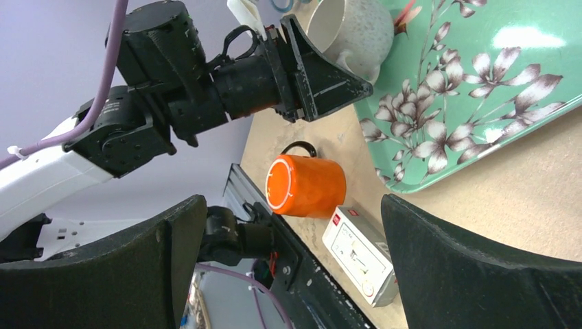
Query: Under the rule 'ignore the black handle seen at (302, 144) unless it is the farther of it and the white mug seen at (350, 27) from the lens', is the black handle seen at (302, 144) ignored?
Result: no
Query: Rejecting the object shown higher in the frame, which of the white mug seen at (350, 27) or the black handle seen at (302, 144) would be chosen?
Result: the black handle
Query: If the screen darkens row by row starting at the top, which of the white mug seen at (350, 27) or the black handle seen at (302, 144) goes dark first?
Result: the white mug
